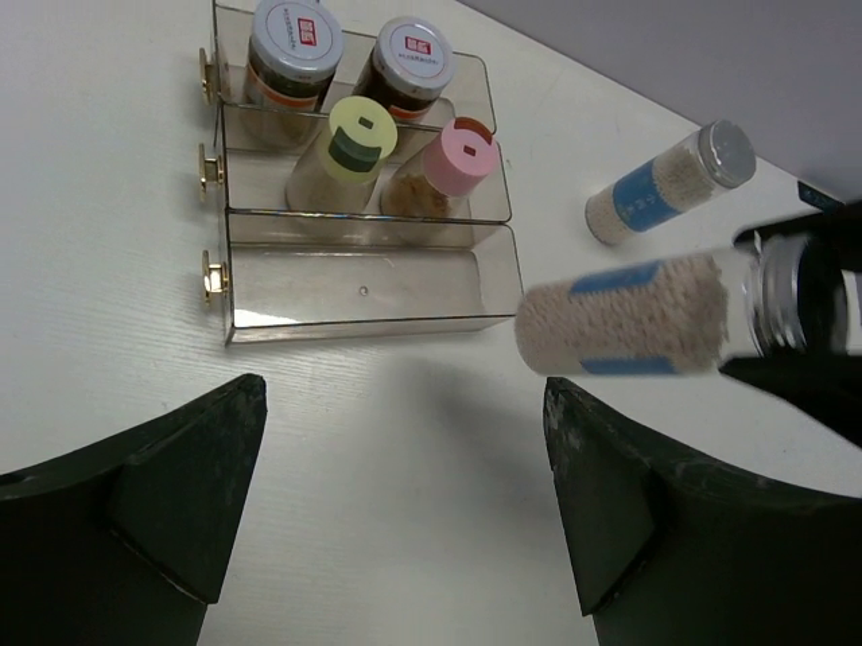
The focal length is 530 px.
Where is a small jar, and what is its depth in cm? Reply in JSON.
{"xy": [714, 160], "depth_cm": 42.8}
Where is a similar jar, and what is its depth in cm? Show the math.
Pixel: (298, 39)
Endpoints: (246, 68), (332, 78)
Size in pixels = √((332 − 246)² + (78 − 68)²) = 87 px
Physical size ≈ 6.0 cm
Distance from the camera = focal length × physical size / size in pixels = 530 × 6.0 / 87 = 36.6 cm
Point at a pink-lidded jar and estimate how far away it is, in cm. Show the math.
Pixel: (433, 187)
Endpoints: (418, 216), (473, 118)
Size in pixels = √((473 − 418)² + (216 − 118)²) = 112 px
Physical size ≈ 8.6 cm
Distance from the camera = focal length × physical size / size in pixels = 530 × 8.6 / 112 = 40.7 cm
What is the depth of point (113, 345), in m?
0.354
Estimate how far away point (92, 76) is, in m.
0.386
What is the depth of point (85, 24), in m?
0.392
